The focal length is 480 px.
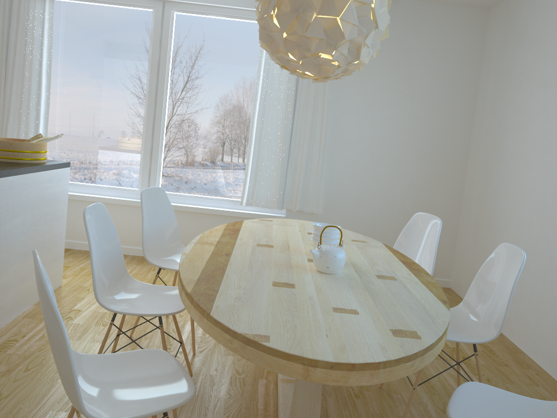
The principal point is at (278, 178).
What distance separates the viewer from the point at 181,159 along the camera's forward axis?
473 centimetres

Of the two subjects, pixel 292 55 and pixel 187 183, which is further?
pixel 187 183

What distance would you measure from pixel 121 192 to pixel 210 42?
1.70 m

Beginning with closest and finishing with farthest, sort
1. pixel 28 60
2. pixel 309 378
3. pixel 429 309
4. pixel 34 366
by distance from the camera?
1. pixel 309 378
2. pixel 429 309
3. pixel 34 366
4. pixel 28 60

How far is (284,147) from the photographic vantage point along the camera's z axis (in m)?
4.53

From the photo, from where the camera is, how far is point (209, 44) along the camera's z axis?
4632mm

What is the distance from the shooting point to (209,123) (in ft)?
15.4

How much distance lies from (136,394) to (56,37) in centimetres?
406

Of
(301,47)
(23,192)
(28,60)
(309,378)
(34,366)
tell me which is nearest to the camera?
(309,378)

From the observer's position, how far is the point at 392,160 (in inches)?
183

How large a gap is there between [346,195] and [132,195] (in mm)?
2088

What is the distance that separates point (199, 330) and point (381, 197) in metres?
2.32

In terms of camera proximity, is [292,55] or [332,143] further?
[332,143]

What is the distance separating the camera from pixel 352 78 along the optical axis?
4.58 m

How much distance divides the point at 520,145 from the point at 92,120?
3.82m

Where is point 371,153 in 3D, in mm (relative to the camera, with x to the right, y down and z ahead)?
(900, -245, 4645)

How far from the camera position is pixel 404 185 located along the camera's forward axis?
4678 millimetres

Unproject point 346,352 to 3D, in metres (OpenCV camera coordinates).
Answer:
(0.19, 0.49, 1.36)

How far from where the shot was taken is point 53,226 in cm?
344

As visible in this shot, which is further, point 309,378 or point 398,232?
point 398,232

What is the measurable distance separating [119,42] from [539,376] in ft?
14.3

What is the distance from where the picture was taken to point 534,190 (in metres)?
3.44

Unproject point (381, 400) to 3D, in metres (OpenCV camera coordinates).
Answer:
(0.54, 1.16, 2.52)
